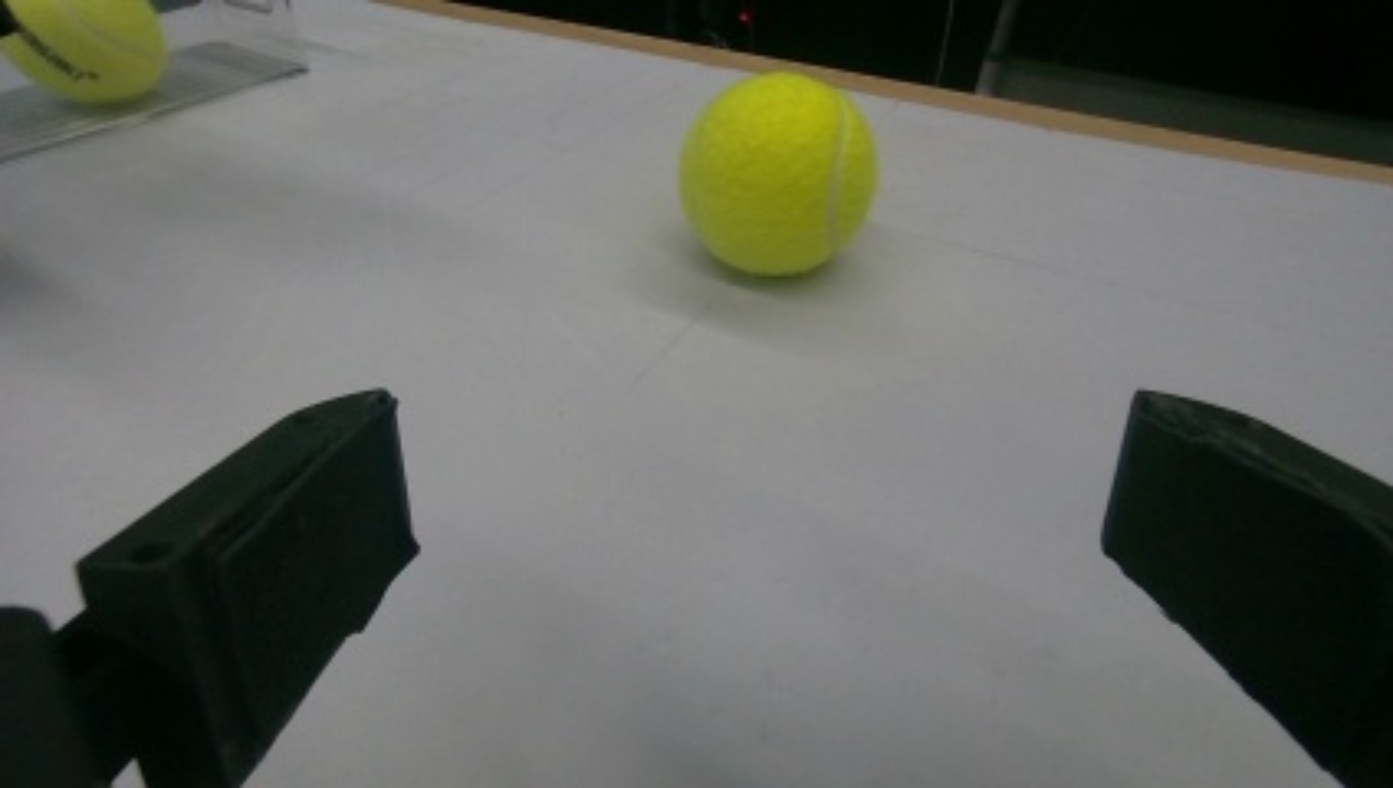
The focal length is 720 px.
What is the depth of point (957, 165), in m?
0.337
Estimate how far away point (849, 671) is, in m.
0.146
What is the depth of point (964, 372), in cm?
22.1
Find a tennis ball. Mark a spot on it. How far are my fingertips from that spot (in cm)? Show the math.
Where the fingertips would meet: pixel (751, 435), depth ~ 11.2 cm
Tennis ball: pixel (780, 142), depth ~ 21.2 cm
Ahead = object depth - fingertip depth = 21.2 - 11.2 = 10.0 cm
Right of the fingertips ~ 1.6 cm
Down from the fingertips ~ -8.1 cm
Straight-line distance = sqrt(ahead**2 + right**2 + down**2) = sqrt(10.0**2 + 1.6**2 + (-8.1)**2) = 13.0 cm
